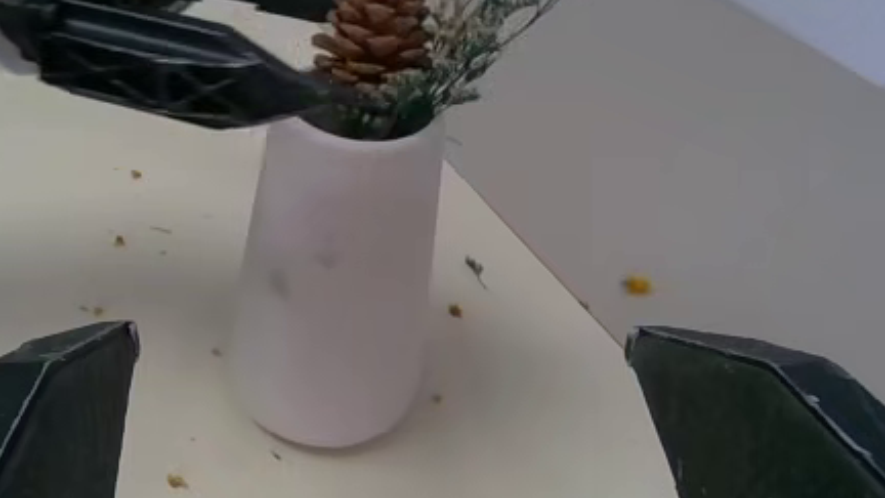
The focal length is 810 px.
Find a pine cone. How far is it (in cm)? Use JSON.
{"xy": [375, 37], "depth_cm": 24.5}
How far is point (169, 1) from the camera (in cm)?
26.4
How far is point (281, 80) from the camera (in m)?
0.21
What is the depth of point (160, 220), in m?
0.42
